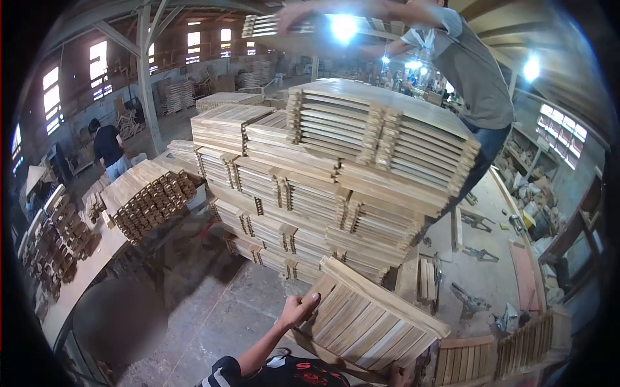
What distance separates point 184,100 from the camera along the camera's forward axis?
6.009 m

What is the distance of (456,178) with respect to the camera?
50.3 centimetres

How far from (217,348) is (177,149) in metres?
1.601

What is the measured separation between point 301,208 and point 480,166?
0.881 m

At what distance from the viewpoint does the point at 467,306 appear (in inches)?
28.95

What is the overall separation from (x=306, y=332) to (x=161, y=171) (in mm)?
1123

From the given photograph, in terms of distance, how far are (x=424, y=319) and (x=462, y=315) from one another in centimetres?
68.1

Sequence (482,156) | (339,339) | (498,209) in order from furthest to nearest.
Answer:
(498,209), (482,156), (339,339)

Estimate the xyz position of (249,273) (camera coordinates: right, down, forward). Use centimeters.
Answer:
(-59.1, 70.9, 163.6)

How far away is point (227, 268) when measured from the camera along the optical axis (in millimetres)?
1716

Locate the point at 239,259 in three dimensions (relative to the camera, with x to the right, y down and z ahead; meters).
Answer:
(-0.745, 0.628, 1.779)

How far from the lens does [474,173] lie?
2.209 feet

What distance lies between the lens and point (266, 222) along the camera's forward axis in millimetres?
1157

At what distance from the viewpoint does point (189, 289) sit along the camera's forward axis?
4.614 ft

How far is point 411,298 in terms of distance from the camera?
795 mm

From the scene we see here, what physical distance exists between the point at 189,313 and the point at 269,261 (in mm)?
890

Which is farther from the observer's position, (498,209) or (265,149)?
(498,209)

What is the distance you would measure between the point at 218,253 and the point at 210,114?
1.429 metres

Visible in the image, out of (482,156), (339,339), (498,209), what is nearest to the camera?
(339,339)

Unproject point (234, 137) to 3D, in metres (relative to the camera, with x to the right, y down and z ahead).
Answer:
(-0.388, -0.278, 0.875)

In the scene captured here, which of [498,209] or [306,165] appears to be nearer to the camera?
[306,165]

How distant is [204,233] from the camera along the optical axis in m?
1.845
